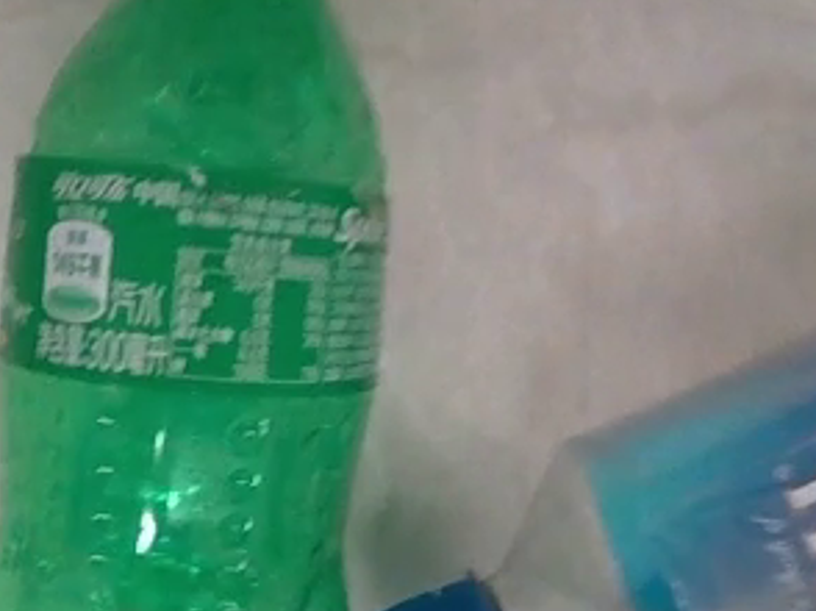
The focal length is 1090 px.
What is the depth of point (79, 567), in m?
0.151
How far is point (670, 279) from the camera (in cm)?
22.0
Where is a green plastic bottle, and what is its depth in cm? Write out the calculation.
Position in the image: (201, 231)
Opposite edges: (7, 283), (379, 321)
Span in pixels = √((379 - 7)² + (321 - 283)²) = 374 px
Actual span ≈ 5.6 cm
Distance = focal length · actual span / span in pixels = 1090 · 5.6 / 374 = 16.3 cm
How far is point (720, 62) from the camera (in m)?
0.221
